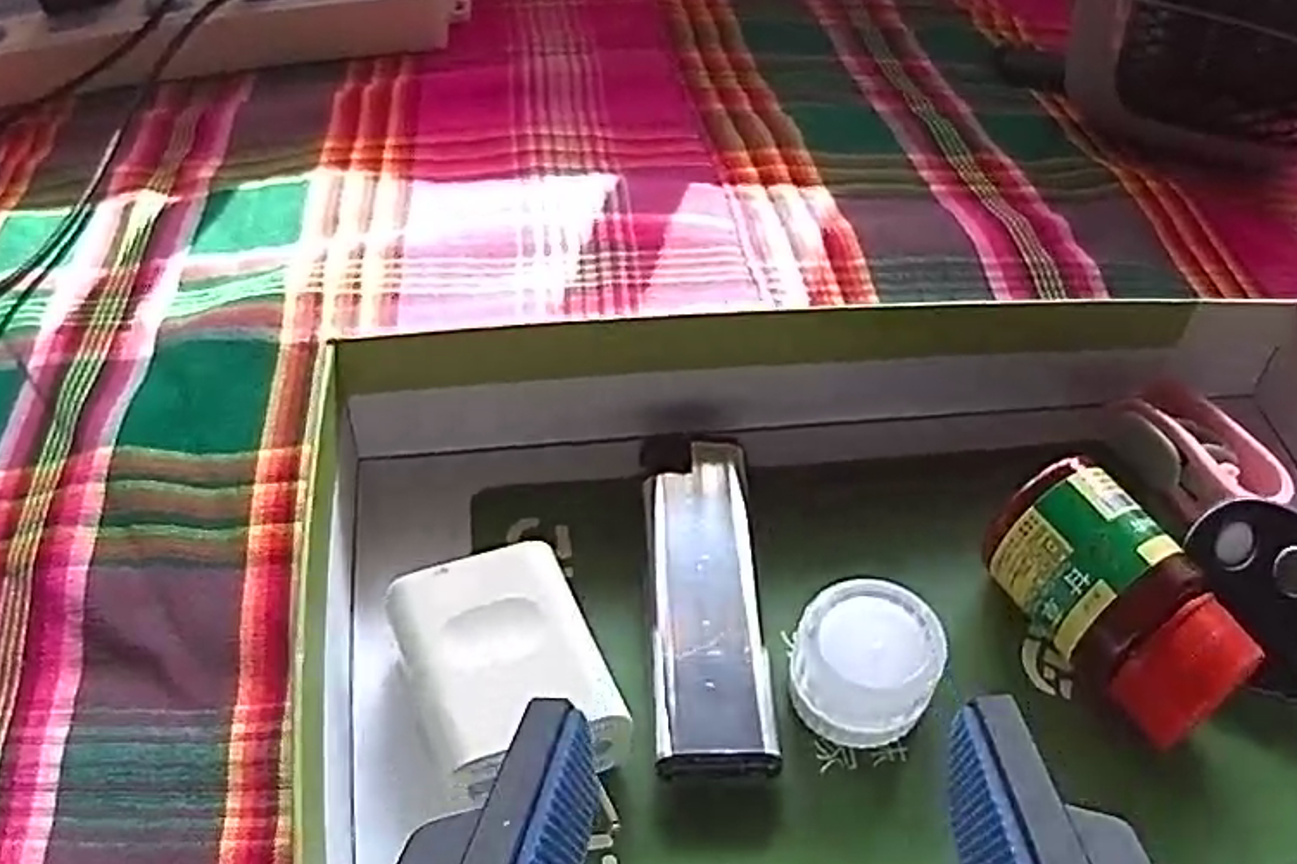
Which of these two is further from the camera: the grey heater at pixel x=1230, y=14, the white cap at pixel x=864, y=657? The grey heater is further.
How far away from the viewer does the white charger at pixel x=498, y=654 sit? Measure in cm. The depth is 17.5 cm.
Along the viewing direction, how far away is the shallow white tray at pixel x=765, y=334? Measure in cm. Roughly 22.8 cm.
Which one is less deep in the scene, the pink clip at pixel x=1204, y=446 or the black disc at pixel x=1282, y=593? It's the black disc.
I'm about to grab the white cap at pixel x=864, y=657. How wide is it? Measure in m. 0.028 m
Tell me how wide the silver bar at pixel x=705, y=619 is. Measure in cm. Roughly 2.0 cm.
